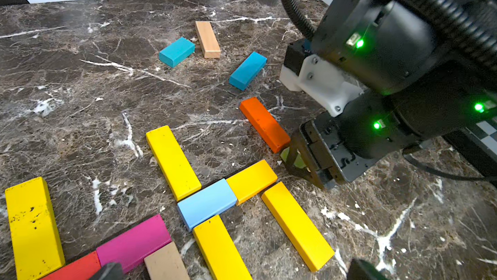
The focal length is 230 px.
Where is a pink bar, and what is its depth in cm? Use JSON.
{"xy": [126, 250], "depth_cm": 21.1}
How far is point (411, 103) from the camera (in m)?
0.166
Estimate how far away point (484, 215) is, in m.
0.334
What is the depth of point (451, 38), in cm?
12.5
